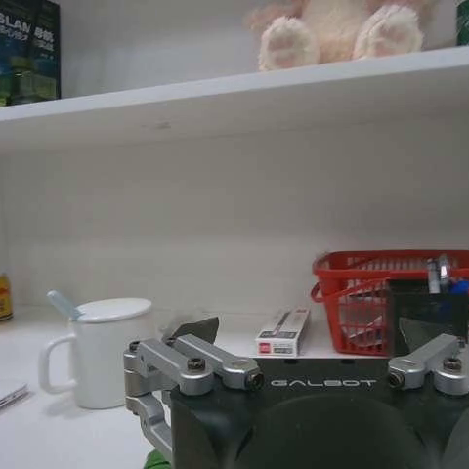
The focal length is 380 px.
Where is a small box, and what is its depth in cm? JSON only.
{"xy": [279, 339], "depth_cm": 51.1}
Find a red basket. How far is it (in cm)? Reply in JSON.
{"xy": [353, 277], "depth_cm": 47.0}
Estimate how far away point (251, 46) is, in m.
0.656
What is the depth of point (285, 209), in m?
0.672
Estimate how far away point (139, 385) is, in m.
0.153
